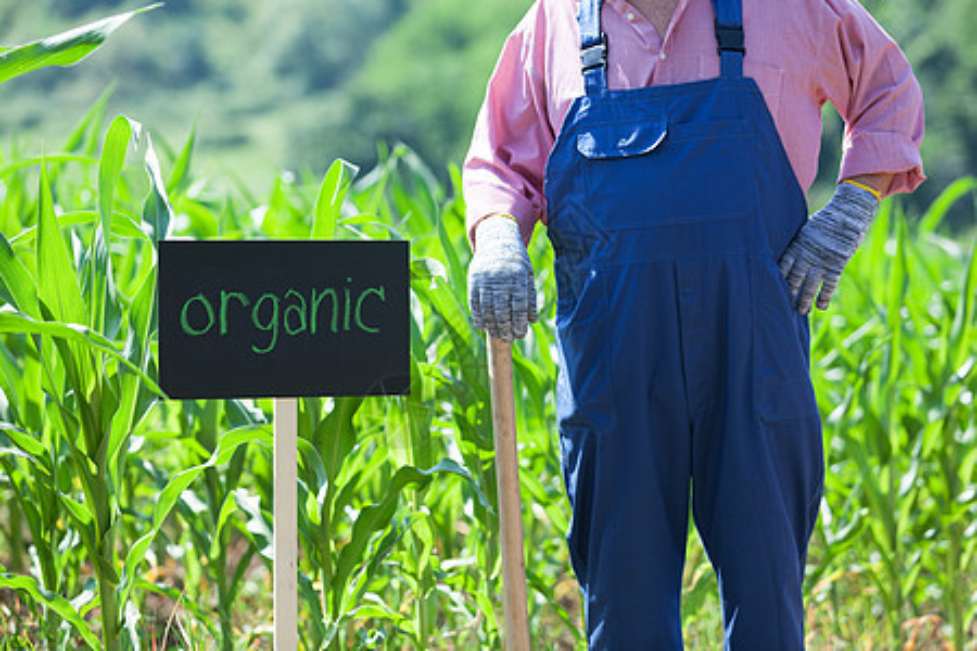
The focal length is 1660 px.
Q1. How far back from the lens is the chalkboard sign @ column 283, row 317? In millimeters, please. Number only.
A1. 2706

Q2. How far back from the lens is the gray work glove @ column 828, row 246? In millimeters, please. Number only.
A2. 2689

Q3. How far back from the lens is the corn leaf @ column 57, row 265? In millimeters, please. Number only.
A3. 2770

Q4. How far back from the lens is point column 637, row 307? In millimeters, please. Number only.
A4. 2665

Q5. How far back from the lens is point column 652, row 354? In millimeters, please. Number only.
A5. 2689

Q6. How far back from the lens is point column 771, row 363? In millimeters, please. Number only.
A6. 2659

